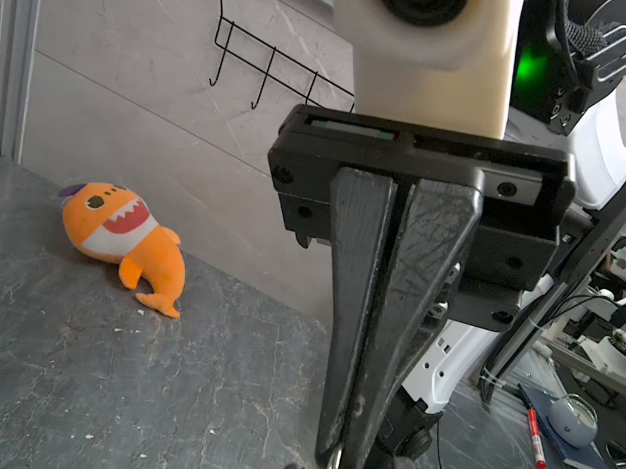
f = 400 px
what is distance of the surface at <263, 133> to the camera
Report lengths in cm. 72.9
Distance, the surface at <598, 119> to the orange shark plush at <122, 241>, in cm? 59.8
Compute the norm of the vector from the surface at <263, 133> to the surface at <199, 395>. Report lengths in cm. 42.2
